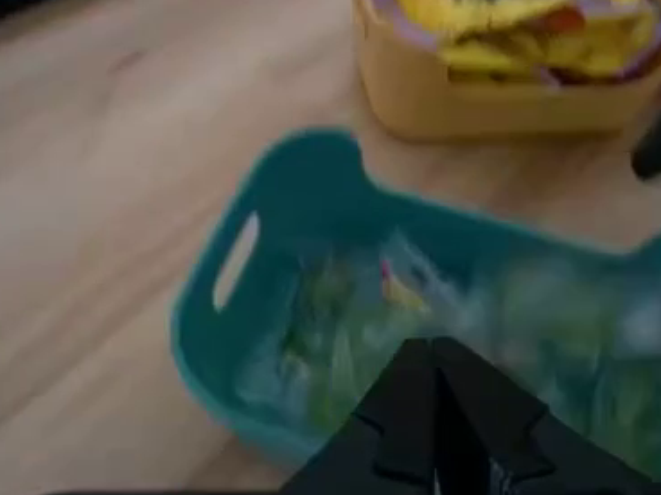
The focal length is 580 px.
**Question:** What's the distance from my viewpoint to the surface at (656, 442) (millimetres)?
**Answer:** 168 mm

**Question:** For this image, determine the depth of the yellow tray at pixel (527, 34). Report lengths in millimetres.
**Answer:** 240 mm

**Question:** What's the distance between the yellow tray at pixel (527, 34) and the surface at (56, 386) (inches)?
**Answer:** 8.8 in

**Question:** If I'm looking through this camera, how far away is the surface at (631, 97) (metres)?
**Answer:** 0.252 m

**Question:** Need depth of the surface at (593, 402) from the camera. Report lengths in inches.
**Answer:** 6.9 in

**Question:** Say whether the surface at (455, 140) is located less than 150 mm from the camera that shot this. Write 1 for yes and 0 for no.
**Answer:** 0

